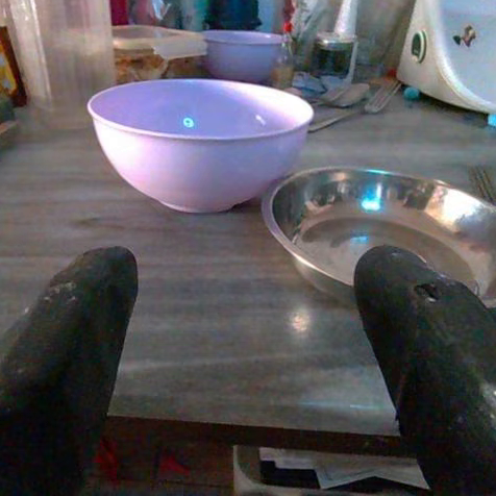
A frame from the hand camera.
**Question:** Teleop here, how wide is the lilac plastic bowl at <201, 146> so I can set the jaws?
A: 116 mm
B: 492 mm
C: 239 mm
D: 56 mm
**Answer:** A

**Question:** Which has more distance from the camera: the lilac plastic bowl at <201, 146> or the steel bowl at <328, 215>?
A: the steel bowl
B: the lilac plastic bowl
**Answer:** A

